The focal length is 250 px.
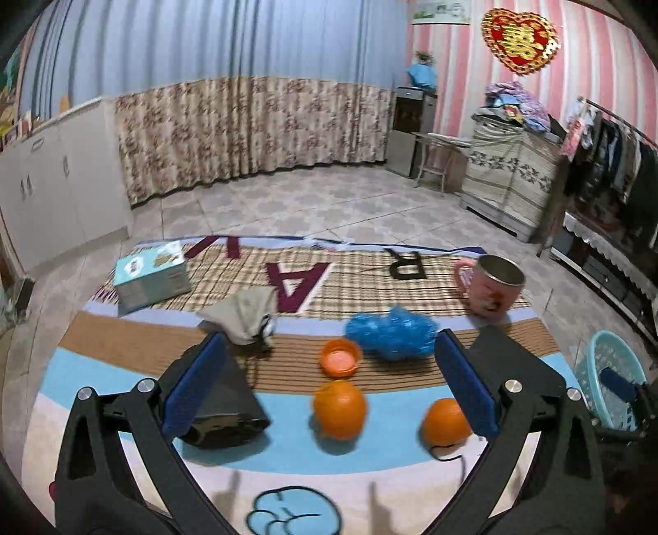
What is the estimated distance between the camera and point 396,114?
244.4 centimetres

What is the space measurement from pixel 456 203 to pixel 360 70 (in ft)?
5.573

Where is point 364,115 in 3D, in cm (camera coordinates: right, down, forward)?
(39.1, -160.4, 244.6)

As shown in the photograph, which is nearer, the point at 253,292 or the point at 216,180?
the point at 253,292

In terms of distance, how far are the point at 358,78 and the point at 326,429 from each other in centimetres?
287.3

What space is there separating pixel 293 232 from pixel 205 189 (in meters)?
1.121

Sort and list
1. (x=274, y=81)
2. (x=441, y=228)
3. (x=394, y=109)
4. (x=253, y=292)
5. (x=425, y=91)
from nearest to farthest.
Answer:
(x=253, y=292), (x=441, y=228), (x=274, y=81), (x=425, y=91), (x=394, y=109)

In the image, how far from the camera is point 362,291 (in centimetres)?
33.8

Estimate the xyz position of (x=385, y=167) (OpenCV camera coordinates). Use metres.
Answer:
(0.682, -1.123, 2.847)

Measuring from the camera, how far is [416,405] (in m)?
0.205

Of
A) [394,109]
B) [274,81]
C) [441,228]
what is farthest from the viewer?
[394,109]

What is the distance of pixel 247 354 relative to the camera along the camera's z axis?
0.795 feet

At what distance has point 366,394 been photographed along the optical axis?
0.708ft

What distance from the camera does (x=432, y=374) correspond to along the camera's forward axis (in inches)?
9.30

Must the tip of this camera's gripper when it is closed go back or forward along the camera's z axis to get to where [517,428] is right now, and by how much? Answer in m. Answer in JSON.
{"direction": "back", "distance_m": 0.088}

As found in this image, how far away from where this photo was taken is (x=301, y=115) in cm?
215.5

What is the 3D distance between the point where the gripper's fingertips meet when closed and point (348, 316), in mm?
173

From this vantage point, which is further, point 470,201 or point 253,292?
point 470,201

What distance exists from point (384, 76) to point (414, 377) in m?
3.044

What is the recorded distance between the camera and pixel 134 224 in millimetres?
1421

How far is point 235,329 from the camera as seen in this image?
0.240 meters

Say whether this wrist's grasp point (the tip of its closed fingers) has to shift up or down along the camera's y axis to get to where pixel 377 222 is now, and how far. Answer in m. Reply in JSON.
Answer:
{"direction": "up", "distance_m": 0.287}

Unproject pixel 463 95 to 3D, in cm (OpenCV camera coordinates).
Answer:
(140.7, -173.6, 195.4)

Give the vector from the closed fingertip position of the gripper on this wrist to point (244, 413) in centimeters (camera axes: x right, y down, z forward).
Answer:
(-5.7, 6.9, 1.4)

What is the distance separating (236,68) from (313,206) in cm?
138.7

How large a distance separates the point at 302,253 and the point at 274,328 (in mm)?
154

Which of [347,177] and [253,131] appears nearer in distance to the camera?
[253,131]
